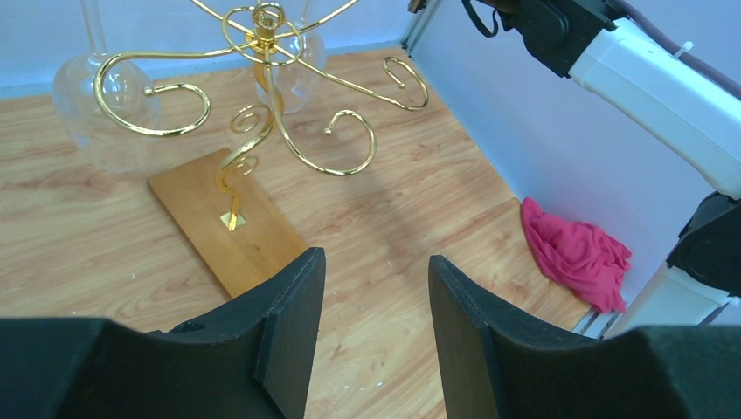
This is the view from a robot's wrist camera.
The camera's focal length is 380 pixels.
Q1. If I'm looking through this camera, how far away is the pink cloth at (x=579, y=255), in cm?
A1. 70.5

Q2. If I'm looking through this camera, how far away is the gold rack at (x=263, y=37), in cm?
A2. 26.3

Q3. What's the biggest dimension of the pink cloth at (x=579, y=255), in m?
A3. 0.223

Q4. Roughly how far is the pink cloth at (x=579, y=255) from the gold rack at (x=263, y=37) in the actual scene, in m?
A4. 0.670

